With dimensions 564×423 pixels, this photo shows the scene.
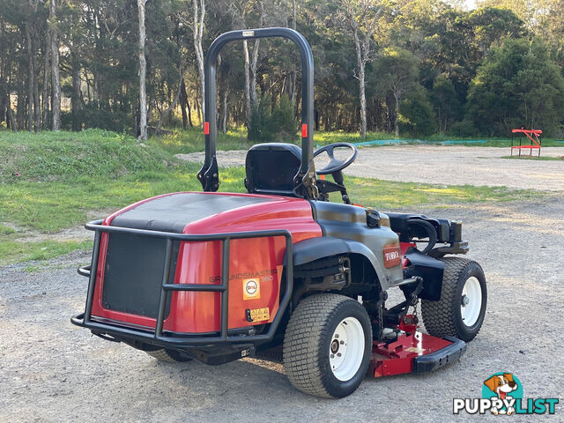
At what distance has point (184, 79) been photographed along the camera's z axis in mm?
55531

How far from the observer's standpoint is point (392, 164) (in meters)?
27.8

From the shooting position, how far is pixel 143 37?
117 feet

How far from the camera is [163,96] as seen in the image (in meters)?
52.9

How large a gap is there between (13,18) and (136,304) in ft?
140

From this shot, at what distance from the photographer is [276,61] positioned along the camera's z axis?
155 feet

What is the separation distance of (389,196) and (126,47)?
2971cm

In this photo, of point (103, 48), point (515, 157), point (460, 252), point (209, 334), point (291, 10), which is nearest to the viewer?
point (209, 334)

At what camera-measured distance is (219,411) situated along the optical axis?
13.4 feet

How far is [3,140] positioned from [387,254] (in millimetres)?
17404

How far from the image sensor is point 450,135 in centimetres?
5694

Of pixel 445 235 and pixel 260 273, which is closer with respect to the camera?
pixel 260 273

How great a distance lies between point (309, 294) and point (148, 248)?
1.19 meters

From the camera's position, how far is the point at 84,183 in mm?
16781

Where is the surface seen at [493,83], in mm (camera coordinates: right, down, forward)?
(18017, -10900, 54906)

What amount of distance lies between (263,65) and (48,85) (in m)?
16.6

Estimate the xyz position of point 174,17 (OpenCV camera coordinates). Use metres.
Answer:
(-7.49, -13.48, 44.81)

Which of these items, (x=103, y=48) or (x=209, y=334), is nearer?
(x=209, y=334)

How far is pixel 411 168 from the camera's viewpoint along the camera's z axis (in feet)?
82.9

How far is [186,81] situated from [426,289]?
54709 mm

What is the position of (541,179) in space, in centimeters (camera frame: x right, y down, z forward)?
(848, -105, 2111)

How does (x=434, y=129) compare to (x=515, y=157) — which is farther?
(x=434, y=129)

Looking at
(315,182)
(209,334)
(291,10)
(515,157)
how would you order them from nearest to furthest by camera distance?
(209,334) < (315,182) < (515,157) < (291,10)
